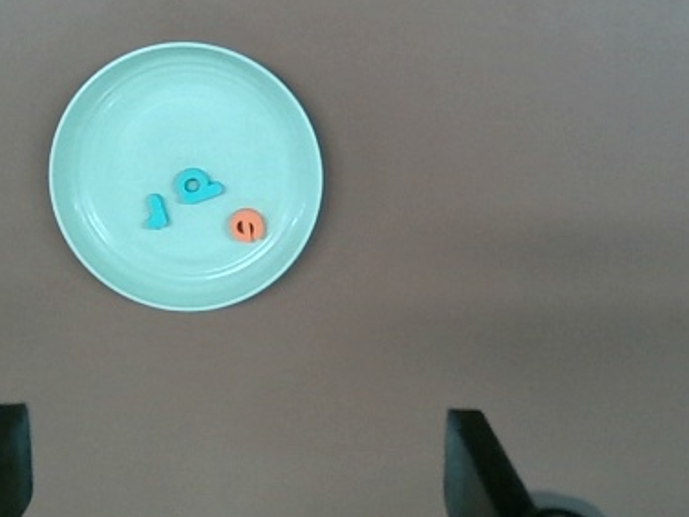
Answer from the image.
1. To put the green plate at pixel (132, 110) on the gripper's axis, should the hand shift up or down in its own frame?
up
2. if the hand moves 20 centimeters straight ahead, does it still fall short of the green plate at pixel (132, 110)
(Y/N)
Y
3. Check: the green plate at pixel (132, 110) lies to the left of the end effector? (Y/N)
Y
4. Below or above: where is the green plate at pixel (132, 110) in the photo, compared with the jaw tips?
above
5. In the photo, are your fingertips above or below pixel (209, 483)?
above
